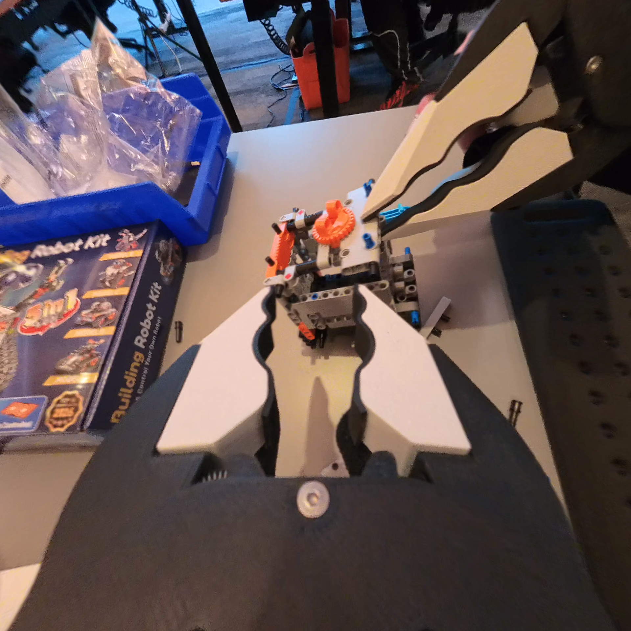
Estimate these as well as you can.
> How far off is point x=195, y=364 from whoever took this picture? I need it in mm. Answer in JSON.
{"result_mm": 84}
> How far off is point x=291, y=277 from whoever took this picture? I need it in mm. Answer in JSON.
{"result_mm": 171}
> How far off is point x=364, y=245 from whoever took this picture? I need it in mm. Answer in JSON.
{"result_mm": 158}
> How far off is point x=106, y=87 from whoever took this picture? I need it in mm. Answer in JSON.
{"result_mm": 321}
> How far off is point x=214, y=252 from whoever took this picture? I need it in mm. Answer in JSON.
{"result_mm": 342}
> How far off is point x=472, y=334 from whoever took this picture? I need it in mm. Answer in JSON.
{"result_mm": 240}
